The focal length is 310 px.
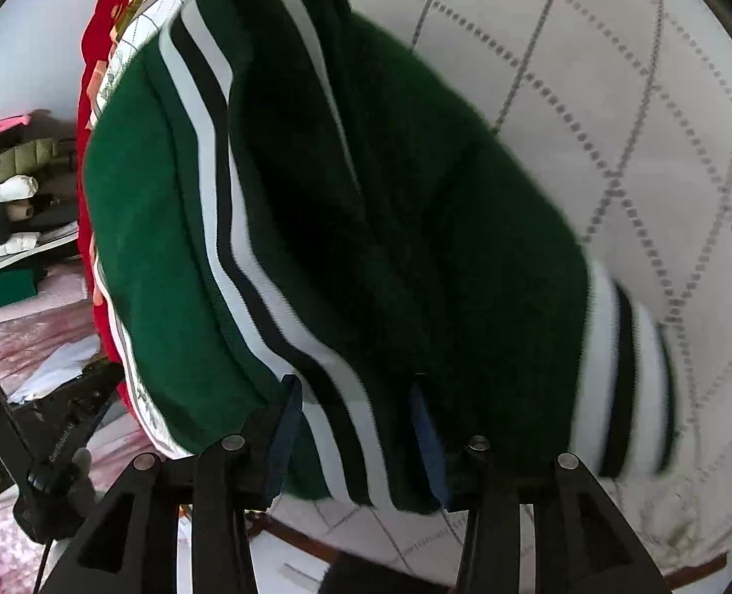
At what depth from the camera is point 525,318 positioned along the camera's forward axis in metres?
0.109

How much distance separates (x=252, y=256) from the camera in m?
0.100

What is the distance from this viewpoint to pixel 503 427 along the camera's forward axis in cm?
11.7

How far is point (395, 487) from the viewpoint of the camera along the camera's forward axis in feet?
0.361

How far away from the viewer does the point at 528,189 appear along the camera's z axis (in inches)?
4.12

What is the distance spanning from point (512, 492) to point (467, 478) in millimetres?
12

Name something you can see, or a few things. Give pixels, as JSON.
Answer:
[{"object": "striped cuff", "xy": [626, 365]}]

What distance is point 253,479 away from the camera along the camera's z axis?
61 mm

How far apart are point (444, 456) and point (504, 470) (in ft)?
0.054

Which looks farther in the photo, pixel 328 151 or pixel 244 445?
pixel 328 151

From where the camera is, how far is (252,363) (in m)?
0.127

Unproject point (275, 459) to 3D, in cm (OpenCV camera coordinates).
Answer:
(-2.3, 4.3, 7.1)

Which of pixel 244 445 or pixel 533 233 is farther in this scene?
pixel 533 233

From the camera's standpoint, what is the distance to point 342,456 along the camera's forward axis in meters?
0.114

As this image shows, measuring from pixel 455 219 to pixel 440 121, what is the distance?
1.57 inches

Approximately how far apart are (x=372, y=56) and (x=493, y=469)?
0.501 feet

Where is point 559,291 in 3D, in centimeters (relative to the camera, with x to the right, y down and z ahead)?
(7.4, -0.2, 10.1)
